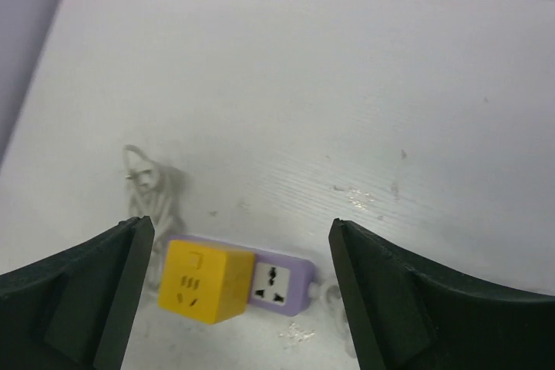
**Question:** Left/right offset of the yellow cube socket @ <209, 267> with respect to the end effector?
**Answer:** Left: 27 mm.

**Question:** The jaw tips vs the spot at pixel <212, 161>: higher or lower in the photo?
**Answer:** Lower.

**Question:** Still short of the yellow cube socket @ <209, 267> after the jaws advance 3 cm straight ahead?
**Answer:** Yes.

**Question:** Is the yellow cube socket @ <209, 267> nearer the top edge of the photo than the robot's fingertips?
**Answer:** No.

